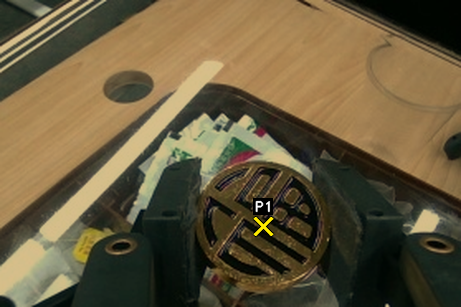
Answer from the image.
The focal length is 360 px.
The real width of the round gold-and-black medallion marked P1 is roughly 36 mm.
